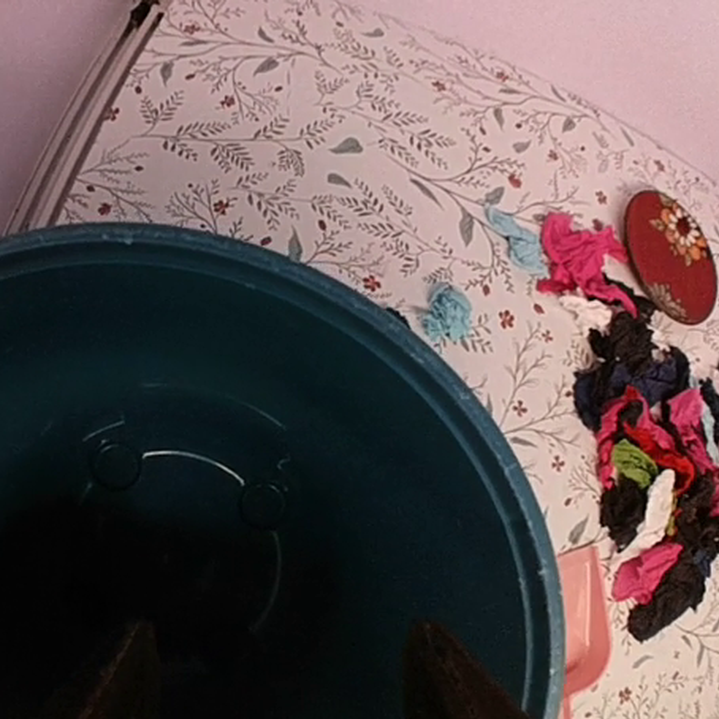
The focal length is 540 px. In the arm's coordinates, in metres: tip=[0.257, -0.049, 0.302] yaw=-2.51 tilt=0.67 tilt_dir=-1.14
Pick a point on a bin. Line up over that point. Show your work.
Bin: pixel (380, 412)
Where the gripper would land: (219, 526)
Gap right in the image ≈ 0.041 m
Gap up in the image ≈ 0.054 m
Image right, in the arm's axes = (cos(yaw), sin(yaw)) = (cos(-2.51), sin(-2.51)) = (-0.807, -0.590)
Image up, in the arm's axes = (-sin(yaw), cos(yaw)) = (0.590, -0.807)
Move = gap right × image right + gap up × image up = 0.041 × (-0.807, -0.590) + 0.054 × (0.590, -0.807) = (-0.001, -0.068) m
Goal = tip + move = (0.257, -0.049) + (-0.001, -0.068) = (0.256, -0.117) m
Length of the move = √((-0.001)² + (-0.068)²) = 0.068 m
Lined up before the move (within 0.02 m)? 0.068 ≥ 0.02, so no
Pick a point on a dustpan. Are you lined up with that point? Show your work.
Dustpan: pixel (577, 626)
Where the gripper would land: (219, 526)
Gap right in the image ≈ 0.312 m
Gap up in the image ≈ -0.110 m
Image right, in the arm's axes = (cos(yaw), sin(yaw)) = (cos(-2.51), sin(-2.51)) = (-0.807, -0.590)
Image up, in the arm's axes = (-sin(yaw), cos(yaw)) = (0.590, -0.807)
Move = gap right × image right + gap up × image up = 0.312 × (-0.807, -0.590) + (-0.110) × (0.590, -0.807) = (-0.317, -0.095) m
Goal = tip + move = (0.257, -0.049) + (-0.317, -0.095) = (-0.060, -0.144) m
Length of the move = √((-0.317)² + (-0.095)²) = 0.331 m
Lined up (within 0.02 m)? 0.331 ≥ 0.02, so no
